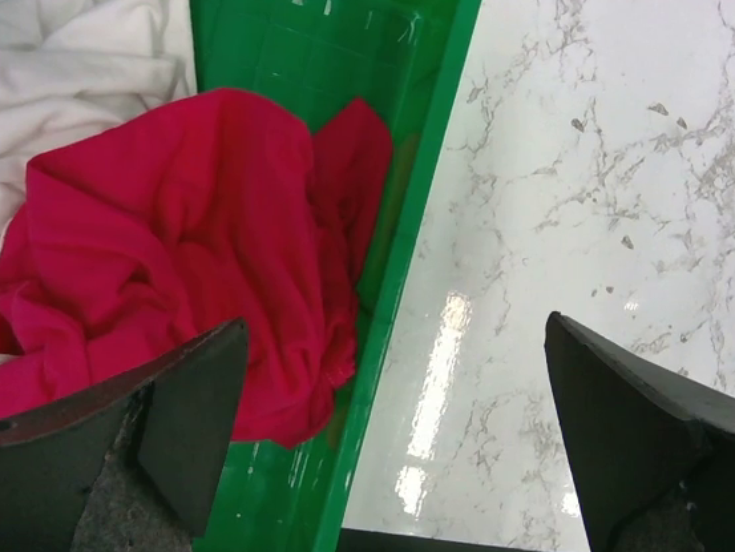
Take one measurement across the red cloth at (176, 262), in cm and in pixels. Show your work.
Actual size: about 15.8 cm
Edges: (1, 252), (358, 274)
Size in the image = sqrt((358 - 1)^2 + (274 - 252)^2) = 358 px
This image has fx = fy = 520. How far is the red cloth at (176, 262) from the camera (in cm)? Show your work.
Depth = focal length * actual size / size in the image = 520 * 15.8 / 358 = 22.9 cm
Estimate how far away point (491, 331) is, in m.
0.33
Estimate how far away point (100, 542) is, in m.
0.08
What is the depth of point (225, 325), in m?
0.13
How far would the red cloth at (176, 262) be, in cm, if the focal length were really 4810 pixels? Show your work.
Depth = focal length * actual size / size in the image = 4810 * 15.8 / 358 = 212.3 cm
